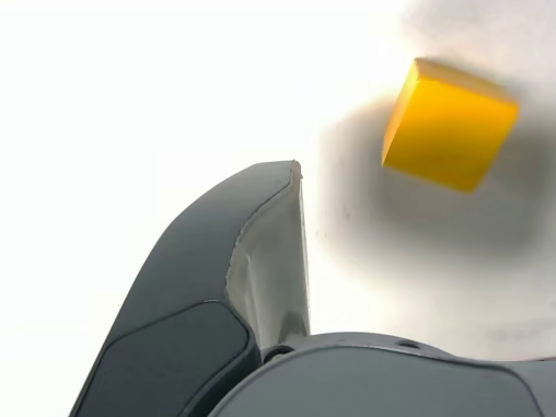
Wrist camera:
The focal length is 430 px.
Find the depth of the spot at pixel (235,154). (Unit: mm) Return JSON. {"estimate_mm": 235}
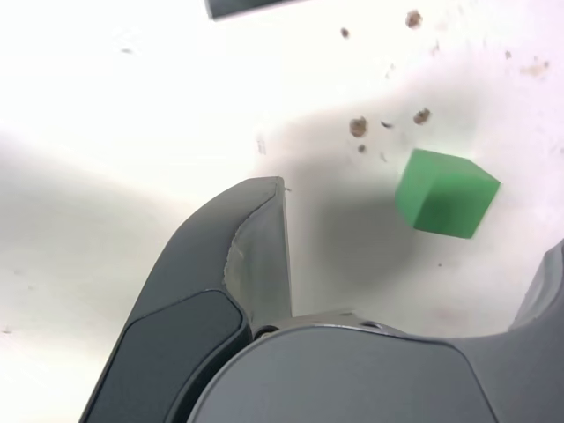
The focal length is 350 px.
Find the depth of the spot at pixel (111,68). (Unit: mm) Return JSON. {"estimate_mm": 204}
